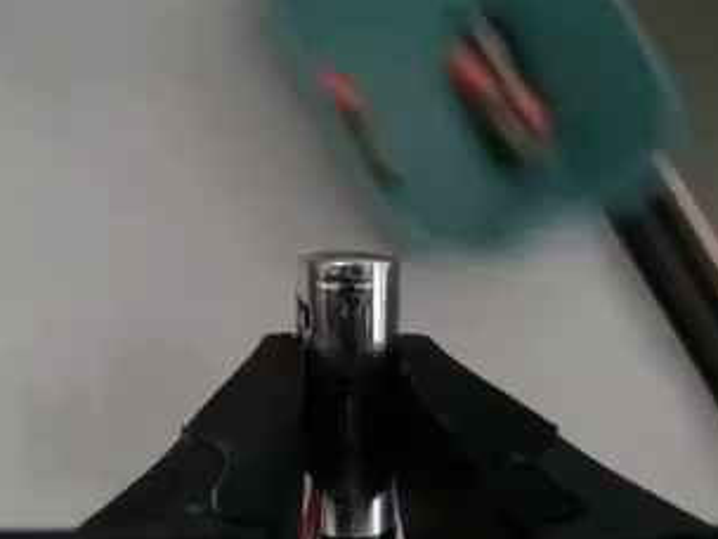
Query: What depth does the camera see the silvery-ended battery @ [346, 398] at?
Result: 9.3 cm.
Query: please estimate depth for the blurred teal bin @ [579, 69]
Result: 28.7 cm.
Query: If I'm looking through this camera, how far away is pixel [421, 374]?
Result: 9.2 cm.
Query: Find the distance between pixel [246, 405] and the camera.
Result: 8.1 cm.
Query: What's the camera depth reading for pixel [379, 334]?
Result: 9.4 cm.
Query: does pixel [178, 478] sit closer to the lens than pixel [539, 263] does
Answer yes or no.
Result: Yes.
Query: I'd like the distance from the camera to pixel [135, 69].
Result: 27.7 cm.
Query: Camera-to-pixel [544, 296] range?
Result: 30.8 cm.
